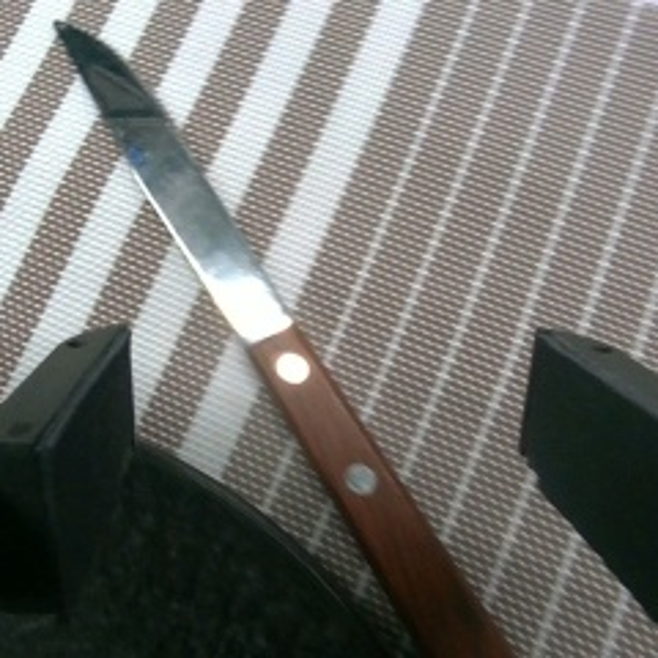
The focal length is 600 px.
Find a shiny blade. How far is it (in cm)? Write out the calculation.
Pixel: (196, 215)
Edge pixels: (147, 191), (193, 162)
Size in pixels = √((193 - 147)² + (191 - 162)²) = 54 px
True size ≈ 1.4 cm
Depth = focal length · true size / size in pixels = 600 · 1.4 / 54 = 15.6 cm
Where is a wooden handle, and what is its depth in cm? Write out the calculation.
Pixel: (442, 610)
Edge pixels: (349, 521), (401, 487)
Size in pixels = √((401 - 349)² + (521 - 487)²) = 62 px
True size ≈ 1.3 cm
Depth = focal length · true size / size in pixels = 600 · 1.3 / 62 = 12.6 cm
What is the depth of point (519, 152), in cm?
14.6
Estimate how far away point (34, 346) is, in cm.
14.4
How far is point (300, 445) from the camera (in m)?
0.135
